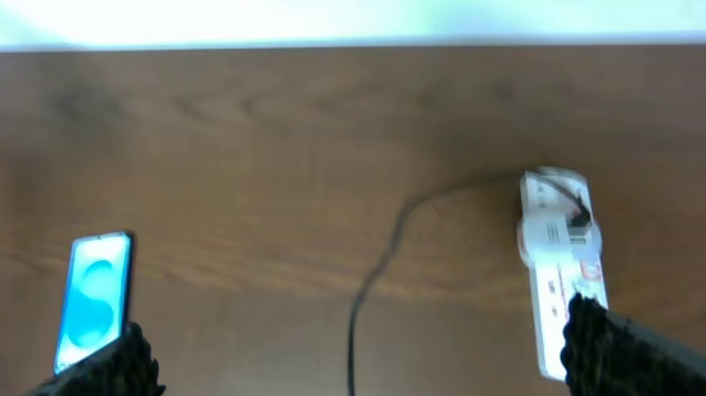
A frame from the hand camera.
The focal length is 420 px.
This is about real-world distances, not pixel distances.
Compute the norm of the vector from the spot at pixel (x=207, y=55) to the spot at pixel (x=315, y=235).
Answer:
33.0 cm.
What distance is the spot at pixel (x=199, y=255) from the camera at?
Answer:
48.1 cm.
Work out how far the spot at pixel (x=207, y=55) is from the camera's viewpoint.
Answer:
60.7 cm.
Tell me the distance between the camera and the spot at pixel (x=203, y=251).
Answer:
48.3 cm.
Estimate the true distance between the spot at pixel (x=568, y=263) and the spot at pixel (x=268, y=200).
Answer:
33.4 cm.
